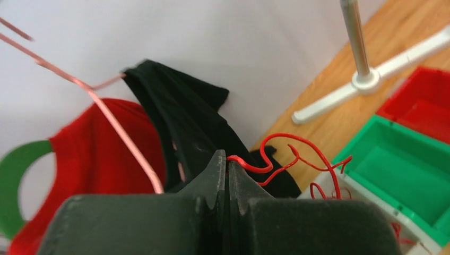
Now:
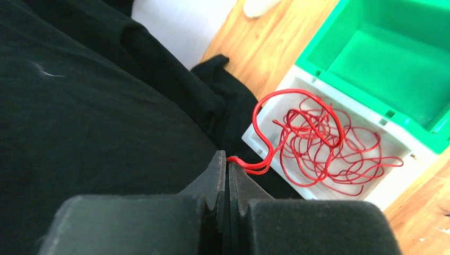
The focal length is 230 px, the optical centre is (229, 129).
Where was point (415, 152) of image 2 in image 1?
[424, 242]
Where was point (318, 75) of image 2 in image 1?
[347, 173]
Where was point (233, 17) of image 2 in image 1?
[282, 121]
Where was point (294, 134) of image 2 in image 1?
hidden
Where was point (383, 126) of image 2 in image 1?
[396, 216]
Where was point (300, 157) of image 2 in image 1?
hidden
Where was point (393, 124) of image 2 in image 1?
[403, 215]
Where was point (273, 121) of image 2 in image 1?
hidden
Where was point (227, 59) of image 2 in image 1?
[275, 149]
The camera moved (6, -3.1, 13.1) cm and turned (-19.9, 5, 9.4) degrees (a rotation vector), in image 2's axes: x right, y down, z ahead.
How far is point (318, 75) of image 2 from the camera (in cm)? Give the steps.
Match in image 1: (347, 173)
Lens distortion: small
Without the rotation = (347, 173) rotated by (19.9, -5, -9.4) degrees = (322, 75)
Disparity in x = 322 - 318 = 4 px, too small to triangulate
Estimated depth ~ 27.3 cm
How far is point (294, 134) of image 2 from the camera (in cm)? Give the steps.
Match in image 1: hidden, so can't triangulate
Estimated depth ~ 34.7 cm
